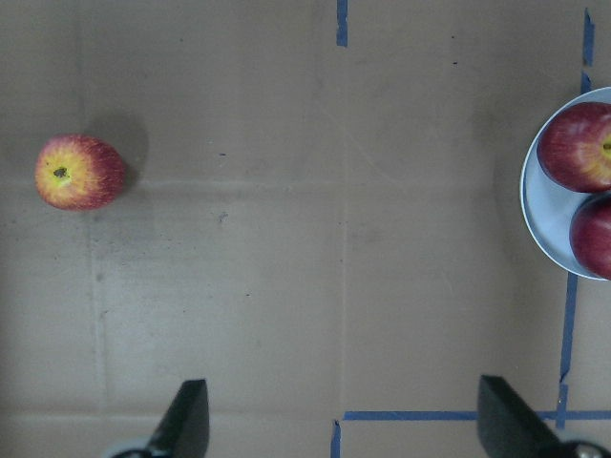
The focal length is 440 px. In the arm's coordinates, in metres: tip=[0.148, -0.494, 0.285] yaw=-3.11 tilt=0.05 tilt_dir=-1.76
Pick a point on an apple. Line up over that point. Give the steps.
Apple: pixel (79, 174)
Where the gripper would land: (318, 273)
Error right in the picture ~ -0.198 m
Error up in the picture ~ 0.097 m
Picture right, in the arm's axes = (cos(yaw), sin(yaw)) = (cos(-3.11), sin(-3.11)) = (-1.000, -0.032)
Picture up, in the arm's axes = (-sin(yaw), cos(yaw)) = (0.032, -1.000)
Move = error right * picture right + error up * picture up = -0.198 * (-1.000, -0.032) + 0.097 * (0.032, -1.000) = (0.201, -0.091) m
New position = tip + move = (0.148, -0.494) + (0.201, -0.091) = (0.349, -0.585) m
Length of the move = sqrt(0.201**2 + (-0.091)**2) = 0.221 m
Lined up to begin with (within 0.02 m)? 0.221 >= 0.02, so no
